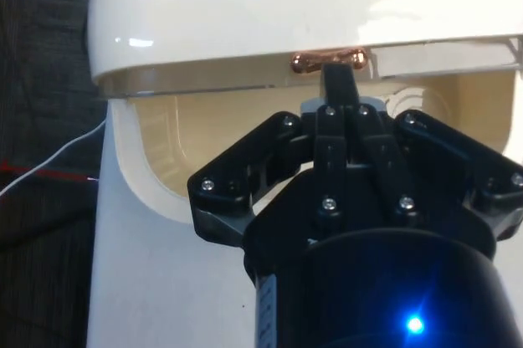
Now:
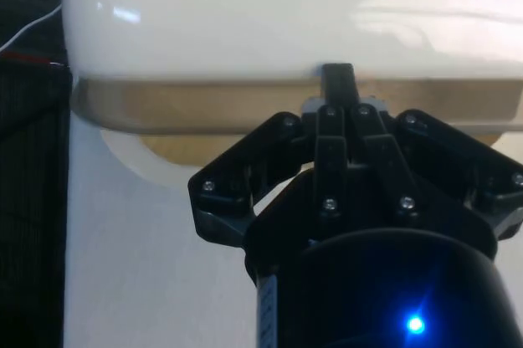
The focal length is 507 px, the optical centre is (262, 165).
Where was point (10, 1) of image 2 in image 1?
[55, 124]
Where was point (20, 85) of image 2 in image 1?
[58, 201]
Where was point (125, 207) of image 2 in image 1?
[144, 271]
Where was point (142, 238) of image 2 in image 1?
[160, 305]
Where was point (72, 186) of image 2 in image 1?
[94, 252]
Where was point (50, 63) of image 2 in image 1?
[88, 179]
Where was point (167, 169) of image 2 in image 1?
[179, 202]
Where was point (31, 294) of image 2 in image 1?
out of view
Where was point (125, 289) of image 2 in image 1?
out of view
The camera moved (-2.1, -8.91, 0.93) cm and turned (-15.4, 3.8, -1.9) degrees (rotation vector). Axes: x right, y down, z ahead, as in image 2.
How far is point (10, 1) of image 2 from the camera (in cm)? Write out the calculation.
In image 1: (55, 124)
Lens distortion: small
Corrected for the turn = (55, 124) rotated by (15.4, -3.8, 1.9) degrees = (4, -32)
Parallax in y = -32 - 1 = -33 px
Pixels from centre = -32 - 165 = -197 px
Depth = (focal length * move down - pixels from centre * move ahead) / parallax = (507 * (-8.91) - (-197) * 0.93) / (-33) = (-4517.37 - (-183.21)) / (-33) = -4334.16 / (-33) = 131.3 cm
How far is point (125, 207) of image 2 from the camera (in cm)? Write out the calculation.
In image 1: (144, 271)
Lens distortion: small
Corrected for the turn = (144, 271) rotated by (15.4, -3.8, 1.9) degrees = (109, 129)
Parallax in y = 129 - 207 = -78 px
Pixels from centre = 129 - 165 = -36 px
Depth = (focal length * move down - pixels from centre * move ahead) / parallax = (507 * (-8.91) - (-36) * 0.93) / (-78) = (-4517.37 - (-33.48)) / (-78) = -4483.89 / (-78) = 57.5 cm
